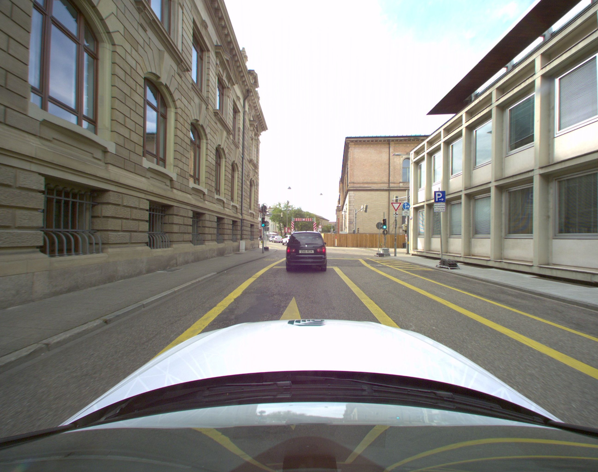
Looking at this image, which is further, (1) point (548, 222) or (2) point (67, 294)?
(1) point (548, 222)

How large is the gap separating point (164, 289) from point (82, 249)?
2.29 m

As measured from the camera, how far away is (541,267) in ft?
27.4

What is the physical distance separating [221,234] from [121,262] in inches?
372

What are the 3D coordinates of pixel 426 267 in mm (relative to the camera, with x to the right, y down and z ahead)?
(6249, 1668, 11384)

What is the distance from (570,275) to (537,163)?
13.8 feet

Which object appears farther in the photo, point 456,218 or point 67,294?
point 456,218

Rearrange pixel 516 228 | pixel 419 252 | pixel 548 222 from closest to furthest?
pixel 548 222
pixel 516 228
pixel 419 252

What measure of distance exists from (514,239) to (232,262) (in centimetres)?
1348

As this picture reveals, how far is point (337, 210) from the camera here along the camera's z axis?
68388mm

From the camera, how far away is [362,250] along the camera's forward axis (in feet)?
86.8

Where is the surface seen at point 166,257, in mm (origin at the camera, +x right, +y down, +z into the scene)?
(-5573, 934, 9149)

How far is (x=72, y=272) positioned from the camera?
541 cm

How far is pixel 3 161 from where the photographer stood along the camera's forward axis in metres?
4.19

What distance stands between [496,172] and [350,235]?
22.7 metres

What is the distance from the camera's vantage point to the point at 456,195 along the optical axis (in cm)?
1314

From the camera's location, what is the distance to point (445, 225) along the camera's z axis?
565 inches

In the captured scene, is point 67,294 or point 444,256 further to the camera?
point 444,256

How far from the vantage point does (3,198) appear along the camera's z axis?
4.21 metres

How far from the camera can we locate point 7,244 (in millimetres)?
4281

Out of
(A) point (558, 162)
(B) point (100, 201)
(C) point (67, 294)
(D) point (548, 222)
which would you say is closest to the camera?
(C) point (67, 294)

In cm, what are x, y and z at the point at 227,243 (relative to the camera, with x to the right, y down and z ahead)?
(-563, 66, 1671)

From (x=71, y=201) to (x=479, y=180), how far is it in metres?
16.5
